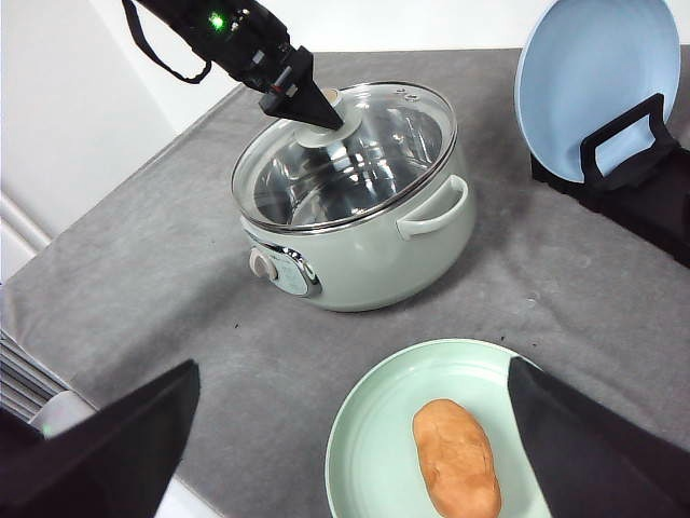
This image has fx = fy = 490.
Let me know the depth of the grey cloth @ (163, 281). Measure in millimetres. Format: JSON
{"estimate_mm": 672}

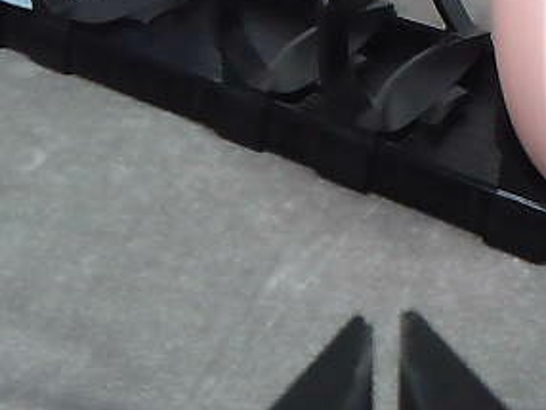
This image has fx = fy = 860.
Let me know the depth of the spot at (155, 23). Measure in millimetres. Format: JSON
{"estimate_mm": 437}

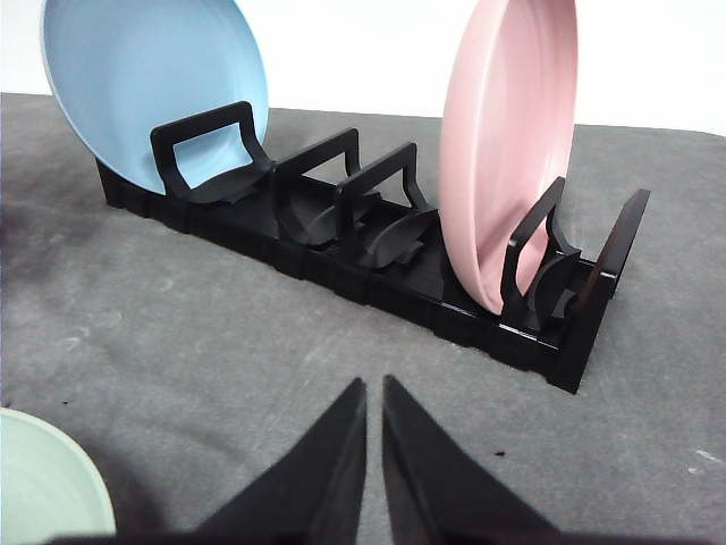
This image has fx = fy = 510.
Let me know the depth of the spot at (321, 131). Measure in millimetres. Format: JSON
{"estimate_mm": 629}

